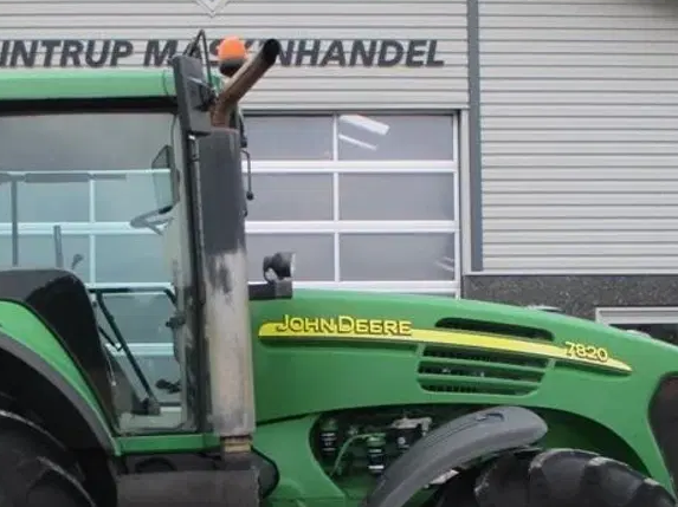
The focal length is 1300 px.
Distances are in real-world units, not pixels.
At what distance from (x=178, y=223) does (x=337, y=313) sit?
70 cm

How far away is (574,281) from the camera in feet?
35.9

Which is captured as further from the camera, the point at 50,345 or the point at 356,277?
the point at 356,277

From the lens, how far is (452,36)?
1109 centimetres

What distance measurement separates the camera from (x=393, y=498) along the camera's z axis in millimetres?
4120

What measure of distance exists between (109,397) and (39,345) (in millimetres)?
301

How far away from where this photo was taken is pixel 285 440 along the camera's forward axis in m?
4.54

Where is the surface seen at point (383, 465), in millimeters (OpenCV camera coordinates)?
(161, 759, 4612)

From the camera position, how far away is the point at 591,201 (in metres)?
11.1

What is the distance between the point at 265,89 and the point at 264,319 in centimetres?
646

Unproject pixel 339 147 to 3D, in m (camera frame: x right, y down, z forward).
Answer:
(0.00, -0.88, 10.93)

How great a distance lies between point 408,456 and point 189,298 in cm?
91

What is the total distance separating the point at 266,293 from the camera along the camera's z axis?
4.63m

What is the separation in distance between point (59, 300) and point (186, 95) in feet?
2.64

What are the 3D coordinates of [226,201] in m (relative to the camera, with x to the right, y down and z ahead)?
(-0.37, -0.17, 4.26)

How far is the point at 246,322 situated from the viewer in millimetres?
4240

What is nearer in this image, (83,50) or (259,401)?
(259,401)

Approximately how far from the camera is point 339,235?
10.8 meters

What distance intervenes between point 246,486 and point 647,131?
781cm

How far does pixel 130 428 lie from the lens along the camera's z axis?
14.1ft

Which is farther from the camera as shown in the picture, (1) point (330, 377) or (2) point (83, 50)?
(2) point (83, 50)
